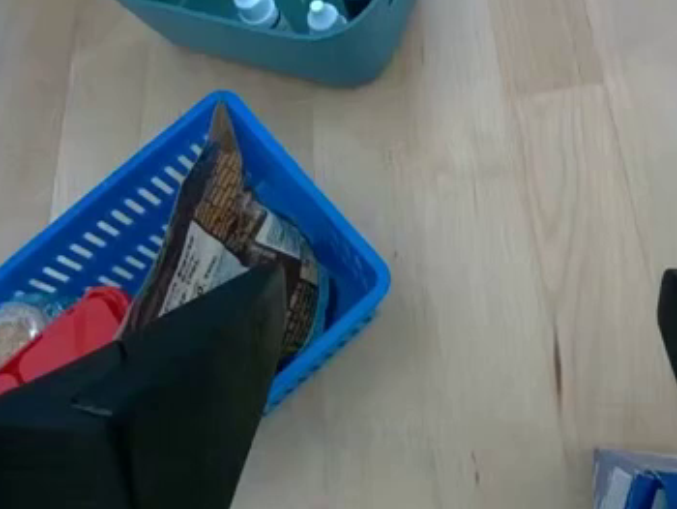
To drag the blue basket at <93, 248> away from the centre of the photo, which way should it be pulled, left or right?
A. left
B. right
A. left
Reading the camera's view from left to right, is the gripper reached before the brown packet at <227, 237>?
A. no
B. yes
A. no
